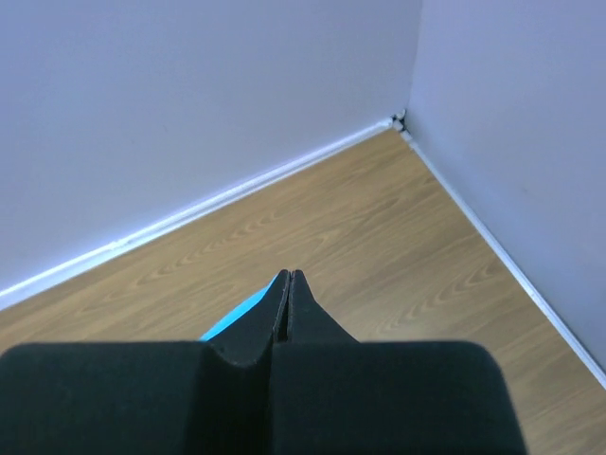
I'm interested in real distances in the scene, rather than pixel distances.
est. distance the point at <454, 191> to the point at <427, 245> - 12.2 cm
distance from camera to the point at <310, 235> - 57.9 cm
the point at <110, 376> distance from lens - 3.2 cm
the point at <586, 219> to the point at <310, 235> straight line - 35.1 cm
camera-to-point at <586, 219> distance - 41.2 cm
